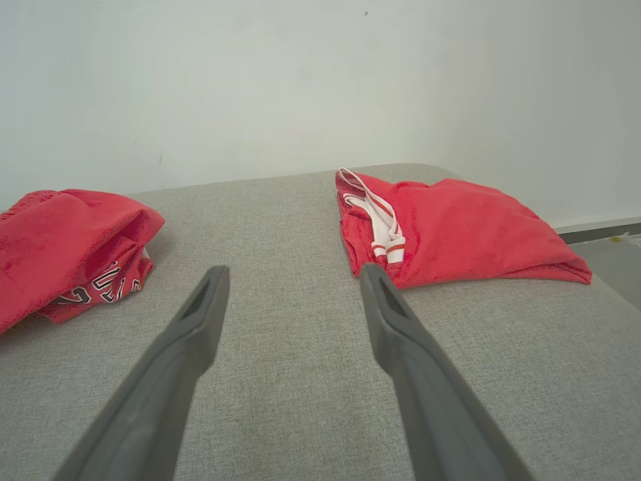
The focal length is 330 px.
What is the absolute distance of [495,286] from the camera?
10.71 inches

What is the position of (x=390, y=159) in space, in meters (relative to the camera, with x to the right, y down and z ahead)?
(0.142, -0.162, 0.682)

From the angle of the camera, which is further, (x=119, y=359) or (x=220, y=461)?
(x=119, y=359)

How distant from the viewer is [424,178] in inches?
18.98

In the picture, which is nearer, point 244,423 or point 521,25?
point 244,423

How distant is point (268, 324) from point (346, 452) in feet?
0.328

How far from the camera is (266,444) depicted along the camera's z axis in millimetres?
174

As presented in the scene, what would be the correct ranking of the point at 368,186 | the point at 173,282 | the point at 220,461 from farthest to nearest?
the point at 368,186
the point at 173,282
the point at 220,461

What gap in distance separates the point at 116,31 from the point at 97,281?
454 millimetres

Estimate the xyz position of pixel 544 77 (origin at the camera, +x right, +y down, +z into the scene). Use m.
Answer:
(0.428, -0.311, 0.655)

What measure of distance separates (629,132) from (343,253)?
2.769 ft

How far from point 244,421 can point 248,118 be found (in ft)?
1.729

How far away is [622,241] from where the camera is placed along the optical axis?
92.0cm

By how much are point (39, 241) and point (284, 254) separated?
0.630ft

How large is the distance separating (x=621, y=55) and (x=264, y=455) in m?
0.922

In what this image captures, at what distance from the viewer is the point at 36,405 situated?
18.4cm

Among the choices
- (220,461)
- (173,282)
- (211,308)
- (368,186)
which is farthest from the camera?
(368,186)

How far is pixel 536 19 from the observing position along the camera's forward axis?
1.960ft

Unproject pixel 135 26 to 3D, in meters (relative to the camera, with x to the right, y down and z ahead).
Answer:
(-0.279, -0.323, 0.495)

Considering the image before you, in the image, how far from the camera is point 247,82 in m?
0.563

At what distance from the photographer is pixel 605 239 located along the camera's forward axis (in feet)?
3.042

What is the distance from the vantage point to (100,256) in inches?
9.36

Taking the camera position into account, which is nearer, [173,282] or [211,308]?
[211,308]
